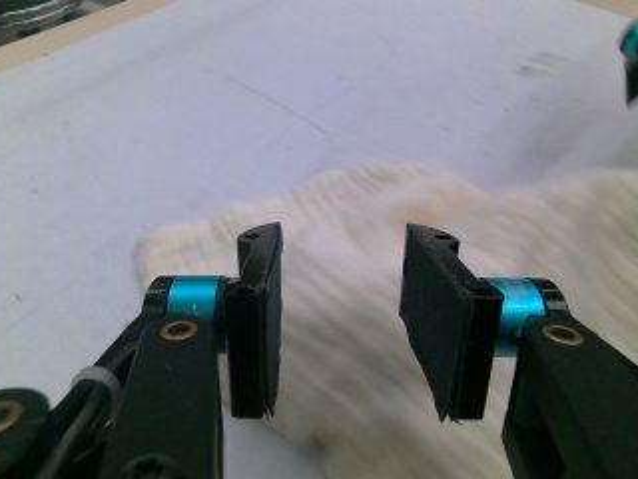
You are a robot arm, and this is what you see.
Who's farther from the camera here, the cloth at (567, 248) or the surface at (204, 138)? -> The surface at (204, 138).
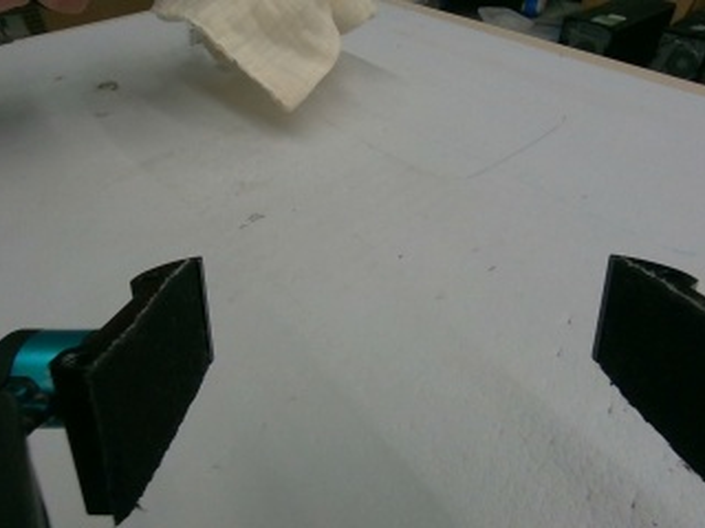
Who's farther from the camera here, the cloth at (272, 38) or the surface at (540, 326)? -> The cloth at (272, 38).
